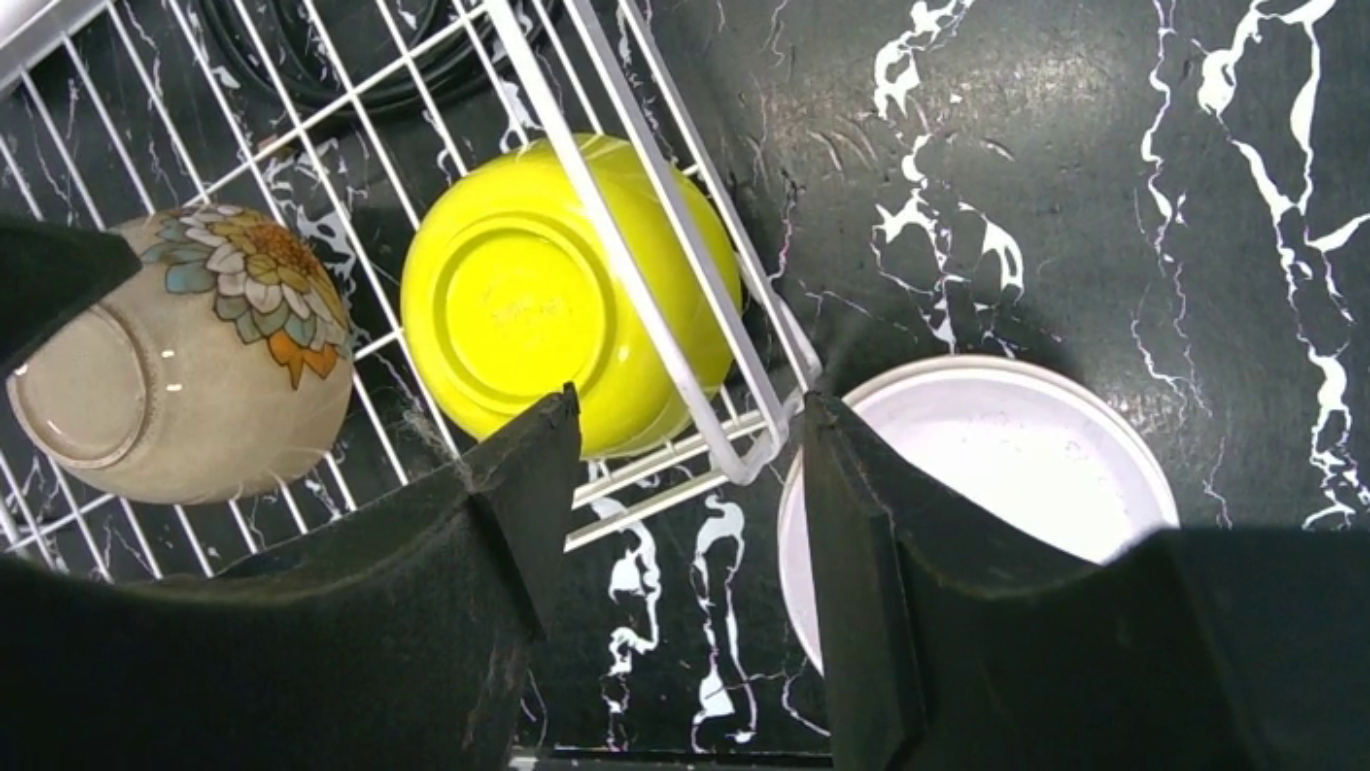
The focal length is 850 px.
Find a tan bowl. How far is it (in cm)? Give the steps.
Position in the image: (179, 397)
Endpoints: (113, 492), (295, 238)
Apparent span = sqrt((295 - 113)^2 + (492 - 238)^2) = 312 px
Actual span ≈ 10.4 cm
Depth = focal length * actual span / apparent span = 850 * 10.4 / 312 = 28.3 cm
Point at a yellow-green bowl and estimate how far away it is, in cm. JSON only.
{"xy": [517, 313], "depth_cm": 24.8}
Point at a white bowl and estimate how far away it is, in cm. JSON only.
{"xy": [986, 420], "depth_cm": 25.7}
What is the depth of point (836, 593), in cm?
10.4
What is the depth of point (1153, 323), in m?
0.293
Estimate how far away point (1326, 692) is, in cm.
3.0
